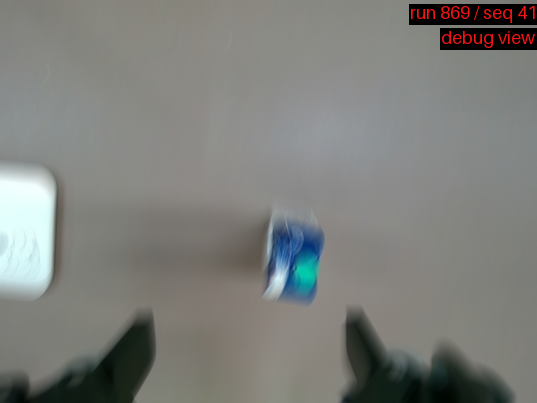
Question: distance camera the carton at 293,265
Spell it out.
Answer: forty-one centimetres

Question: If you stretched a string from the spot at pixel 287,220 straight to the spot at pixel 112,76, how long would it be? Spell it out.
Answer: forty centimetres

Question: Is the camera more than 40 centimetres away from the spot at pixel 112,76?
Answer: yes

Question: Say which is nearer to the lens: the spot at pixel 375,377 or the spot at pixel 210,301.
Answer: the spot at pixel 375,377

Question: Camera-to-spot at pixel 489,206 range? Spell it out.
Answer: sixty centimetres

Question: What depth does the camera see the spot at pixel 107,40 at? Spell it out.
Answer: fifty-six centimetres

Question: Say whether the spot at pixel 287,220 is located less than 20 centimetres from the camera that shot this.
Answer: no

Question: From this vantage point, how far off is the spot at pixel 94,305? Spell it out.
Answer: sixty-two centimetres

